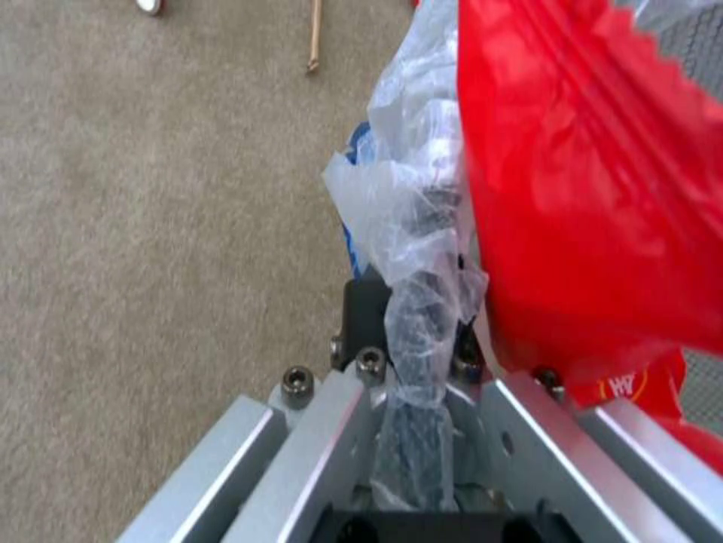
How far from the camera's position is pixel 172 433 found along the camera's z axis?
14.94 inches

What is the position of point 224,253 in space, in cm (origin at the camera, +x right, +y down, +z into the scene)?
(-16.9, -1.9, 45.4)

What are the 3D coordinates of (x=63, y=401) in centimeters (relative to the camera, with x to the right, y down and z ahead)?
(-30.6, 9.8, 37.3)

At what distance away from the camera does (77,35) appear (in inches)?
20.78

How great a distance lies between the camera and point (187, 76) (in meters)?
0.535

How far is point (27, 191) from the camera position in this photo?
0.440 m

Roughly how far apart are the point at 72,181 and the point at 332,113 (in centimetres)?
34.6

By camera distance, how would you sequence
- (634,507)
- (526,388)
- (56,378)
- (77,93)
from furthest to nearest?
(77,93)
(56,378)
(526,388)
(634,507)

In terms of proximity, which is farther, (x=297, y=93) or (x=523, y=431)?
(x=297, y=93)

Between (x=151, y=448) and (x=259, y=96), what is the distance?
0.378m

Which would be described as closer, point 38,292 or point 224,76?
point 38,292

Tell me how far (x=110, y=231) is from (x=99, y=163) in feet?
0.264

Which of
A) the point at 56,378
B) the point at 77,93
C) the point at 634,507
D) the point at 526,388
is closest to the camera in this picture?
the point at 634,507

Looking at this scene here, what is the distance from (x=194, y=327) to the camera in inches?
16.47

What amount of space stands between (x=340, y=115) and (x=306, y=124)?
53 mm

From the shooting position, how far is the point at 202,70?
0.543 metres

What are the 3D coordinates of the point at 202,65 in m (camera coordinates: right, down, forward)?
(-0.238, -0.233, 0.546)

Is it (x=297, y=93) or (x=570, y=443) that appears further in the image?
(x=297, y=93)

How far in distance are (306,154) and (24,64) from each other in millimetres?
394

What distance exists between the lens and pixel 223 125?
51.7cm

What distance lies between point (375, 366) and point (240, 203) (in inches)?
16.59

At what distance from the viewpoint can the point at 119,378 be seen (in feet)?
1.273

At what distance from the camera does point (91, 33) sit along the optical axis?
0.533 m
